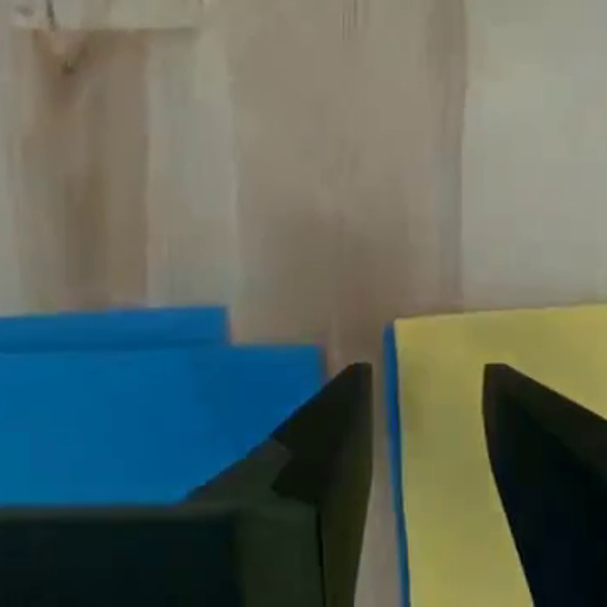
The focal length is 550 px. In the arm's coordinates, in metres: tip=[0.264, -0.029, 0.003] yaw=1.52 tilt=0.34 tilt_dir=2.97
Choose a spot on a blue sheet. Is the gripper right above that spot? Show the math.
Blue sheet: pixel (44, 397)
Going straight down, the gripper lands at: (427, 392)
Error right in the picture: about -0.079 m
Error up in the picture: about 0.000 m
Picture right, in the arm's axes = (cos(yaw), sin(yaw)) = (cos(1.52), sin(1.52)) = (0.051, 0.999)
Picture up, in the arm's axes = (-sin(yaw), cos(yaw)) = (-0.999, 0.051)
Move = error right * picture right + error up * picture up = -0.079 * (0.051, 0.999) + 0.000 * (-0.999, 0.051) = (-0.004, -0.079) m
New position = tip + move = (0.264, -0.029) + (-0.004, -0.079) = (0.260, -0.108) m
Distance to move = sqrt((-0.004)^2 + (-0.079)^2) = 0.079 m
Lined up (within 0.02 m)? 0.079 >= 0.02, so no
